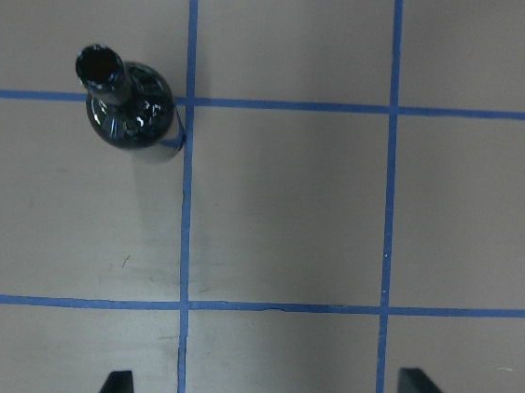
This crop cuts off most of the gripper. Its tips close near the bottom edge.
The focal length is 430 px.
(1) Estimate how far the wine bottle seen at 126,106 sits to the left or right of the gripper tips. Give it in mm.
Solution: Left by 88 mm
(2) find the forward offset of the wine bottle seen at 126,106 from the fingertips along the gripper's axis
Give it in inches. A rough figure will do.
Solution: About 7 in
